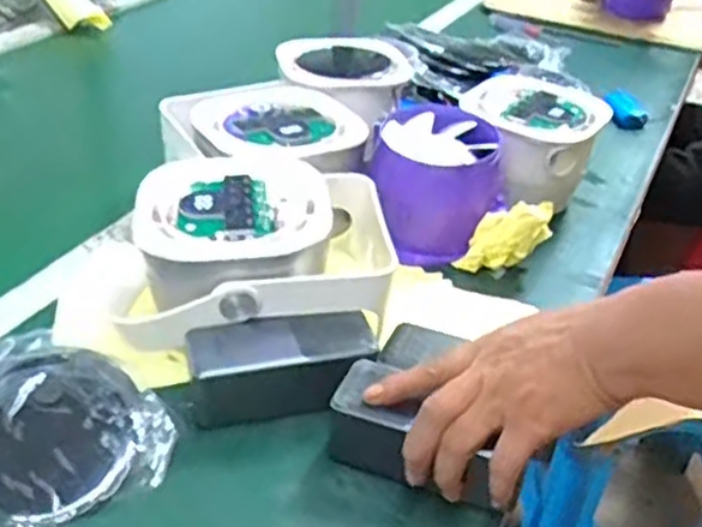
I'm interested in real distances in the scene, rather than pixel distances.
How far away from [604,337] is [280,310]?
9.59 inches

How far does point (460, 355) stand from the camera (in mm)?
528

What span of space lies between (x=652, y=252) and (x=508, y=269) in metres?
0.68

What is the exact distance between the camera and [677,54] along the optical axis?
131.2 cm

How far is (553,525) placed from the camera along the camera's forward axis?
4.344 ft

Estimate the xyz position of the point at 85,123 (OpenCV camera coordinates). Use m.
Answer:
(-0.381, -0.202, 1.222)

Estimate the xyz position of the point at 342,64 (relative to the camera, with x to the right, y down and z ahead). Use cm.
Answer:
(-0.9, -22.4, 93.7)

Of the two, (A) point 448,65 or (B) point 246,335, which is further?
(A) point 448,65

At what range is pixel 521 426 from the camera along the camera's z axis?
1.575 ft

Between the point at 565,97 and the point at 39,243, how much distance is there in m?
0.78

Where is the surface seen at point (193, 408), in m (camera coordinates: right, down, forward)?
(-0.109, 0.101, 0.580)

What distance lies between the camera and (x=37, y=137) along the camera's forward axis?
47.64 inches

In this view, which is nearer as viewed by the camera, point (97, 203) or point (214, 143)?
point (214, 143)

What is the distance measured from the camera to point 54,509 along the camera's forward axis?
1.644 ft

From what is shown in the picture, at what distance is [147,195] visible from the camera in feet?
2.09

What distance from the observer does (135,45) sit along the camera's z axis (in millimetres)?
1188

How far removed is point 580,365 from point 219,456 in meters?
0.25

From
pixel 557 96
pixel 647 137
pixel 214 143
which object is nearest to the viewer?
pixel 214 143

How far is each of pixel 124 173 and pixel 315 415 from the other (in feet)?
2.51

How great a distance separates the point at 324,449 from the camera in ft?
1.82

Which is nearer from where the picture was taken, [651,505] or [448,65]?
[448,65]

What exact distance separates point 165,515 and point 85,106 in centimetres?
84.0

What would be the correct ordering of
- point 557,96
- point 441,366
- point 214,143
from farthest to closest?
point 557,96 > point 214,143 > point 441,366
